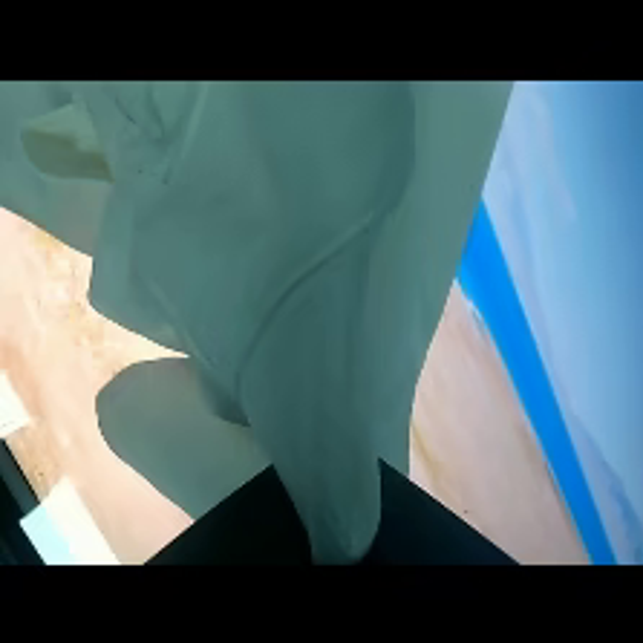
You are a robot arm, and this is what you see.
What's the depth to the spot at pixel 240,511?
A) 12 centimeters B) 23 centimeters
A
How much further away from here is the spot at pixel 569,350 than the spot at pixel 209,540?
A) 42 centimeters B) 21 centimeters
A
What's the distance between the spot at pixel 433,422 and the spot at pixel 497,214?
A) 9 centimeters B) 59 centimeters C) 31 centimeters D) 16 centimeters
D
From the camera's point of view, is the spot at pixel 64,402 more than 30 centimeters away?
A) No B) Yes
B
